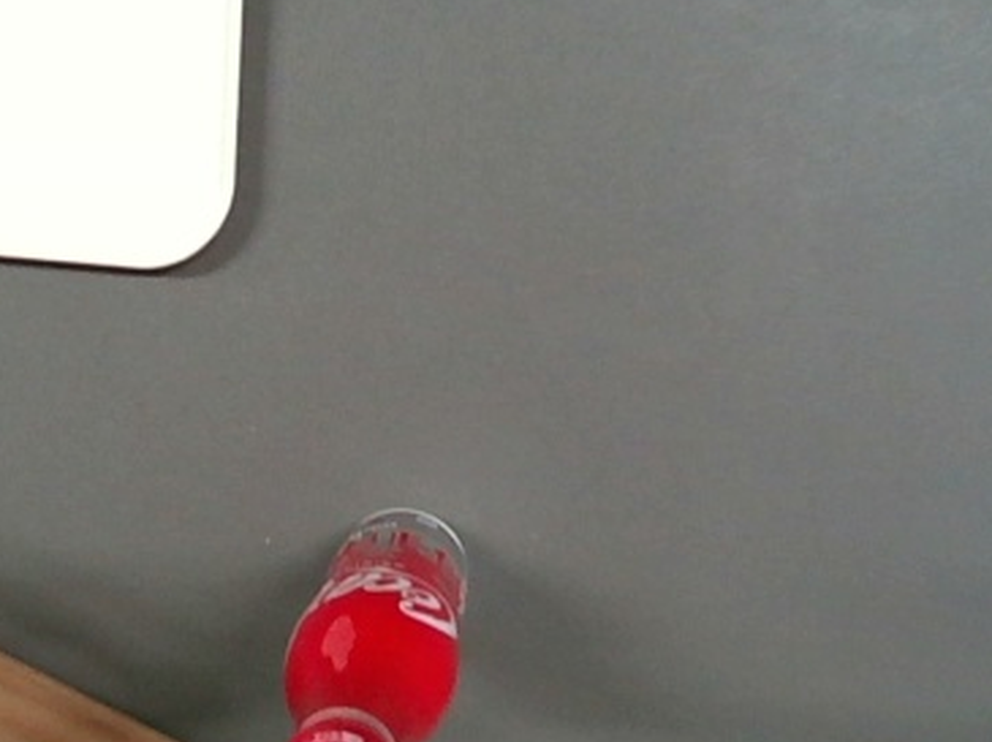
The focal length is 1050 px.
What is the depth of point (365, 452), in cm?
40.7
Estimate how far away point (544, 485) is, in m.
0.410
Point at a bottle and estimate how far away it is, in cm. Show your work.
Location: (370, 664)
Edge pixels: (292, 640), (442, 716)
Apparent span = √((442 - 292)² + (716 - 640)²) = 168 px
Real span ≈ 5.1 cm
Depth = focal length × real span / apparent span = 1050 × 5.1 / 168 = 31.9 cm
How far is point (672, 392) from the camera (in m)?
0.404
